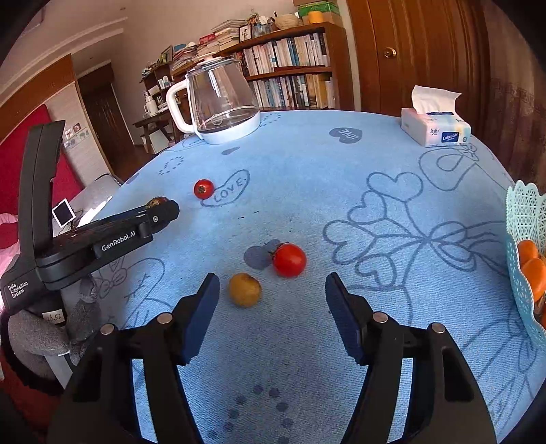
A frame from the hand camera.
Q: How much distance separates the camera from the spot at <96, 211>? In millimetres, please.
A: 1125 millimetres.
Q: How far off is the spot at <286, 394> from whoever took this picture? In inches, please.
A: 4.1 inches.
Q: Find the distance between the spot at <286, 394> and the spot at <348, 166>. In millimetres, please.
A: 269 millimetres.
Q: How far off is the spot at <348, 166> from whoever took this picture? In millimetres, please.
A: 267 millimetres.
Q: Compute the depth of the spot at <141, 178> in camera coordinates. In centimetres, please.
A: 38.4 centimetres.
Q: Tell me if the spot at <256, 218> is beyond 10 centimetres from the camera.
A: Yes.
